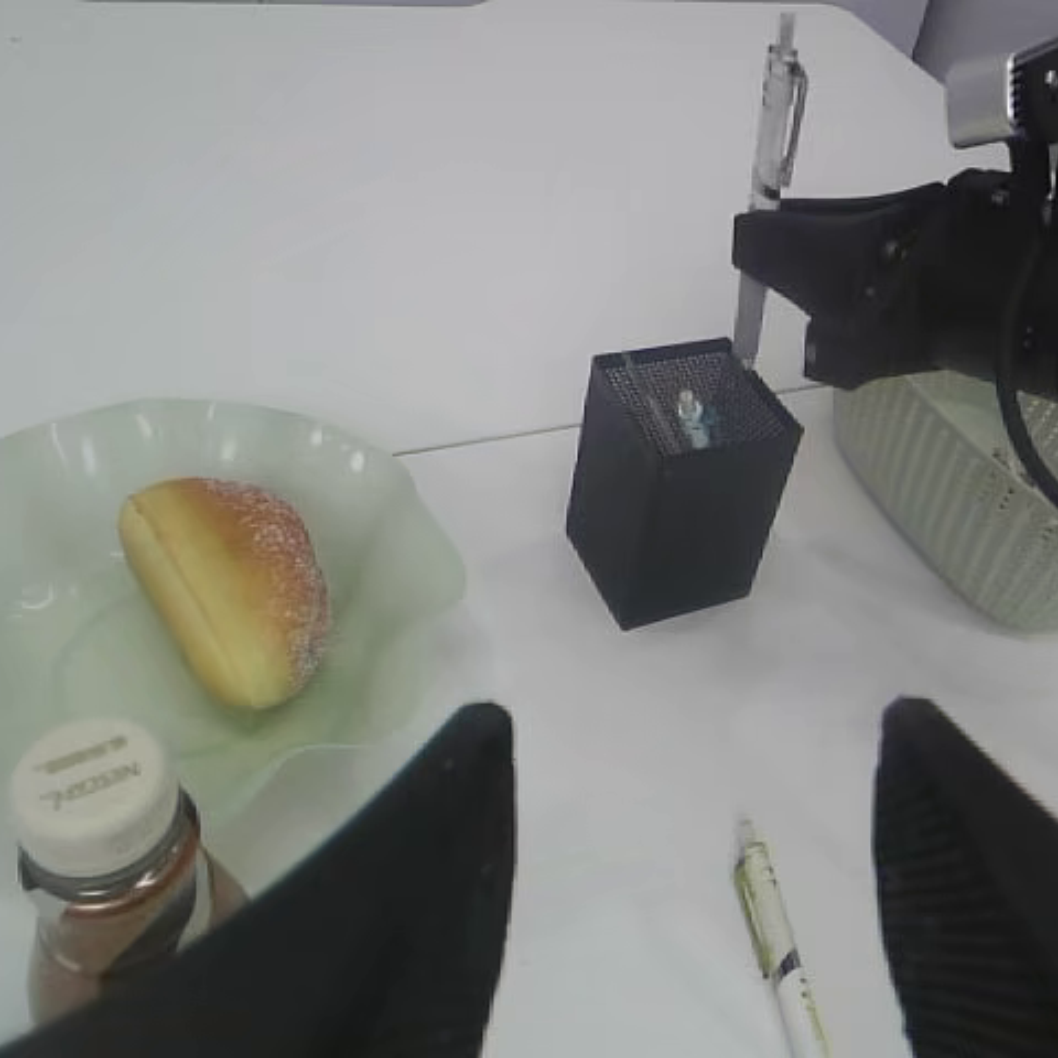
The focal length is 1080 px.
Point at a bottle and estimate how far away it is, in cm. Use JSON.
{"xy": [117, 876], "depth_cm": 24.0}
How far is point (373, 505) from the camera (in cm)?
47.8
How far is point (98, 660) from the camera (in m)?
0.44
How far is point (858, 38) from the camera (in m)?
1.16
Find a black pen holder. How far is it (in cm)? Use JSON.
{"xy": [686, 450], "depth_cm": 43.9}
